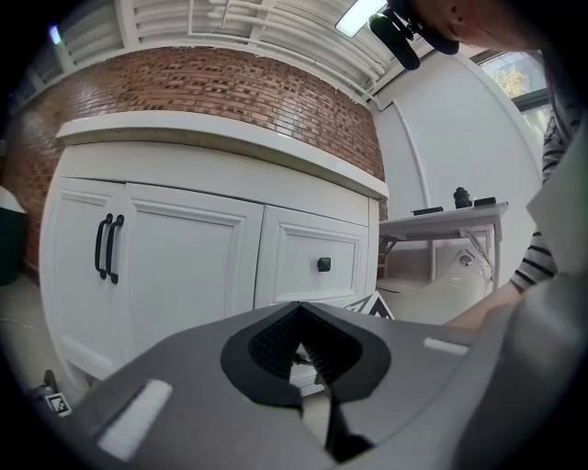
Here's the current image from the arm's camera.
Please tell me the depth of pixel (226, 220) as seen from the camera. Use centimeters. 22.9 cm
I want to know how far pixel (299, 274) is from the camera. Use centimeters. 27.9 cm
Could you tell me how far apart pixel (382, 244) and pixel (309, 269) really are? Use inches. 33.1 in
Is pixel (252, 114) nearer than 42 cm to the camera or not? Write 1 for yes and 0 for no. 0
